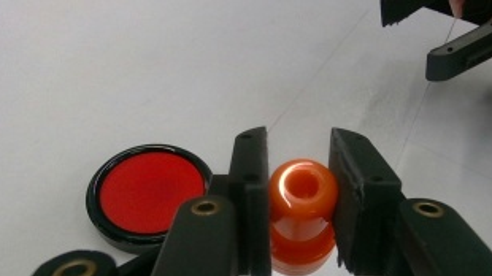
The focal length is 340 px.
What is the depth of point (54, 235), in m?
0.175
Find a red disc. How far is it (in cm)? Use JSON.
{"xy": [154, 180], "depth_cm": 19.2}
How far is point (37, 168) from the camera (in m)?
0.198
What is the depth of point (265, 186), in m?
0.082
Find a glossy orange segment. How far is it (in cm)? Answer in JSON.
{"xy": [303, 186], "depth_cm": 10.3}
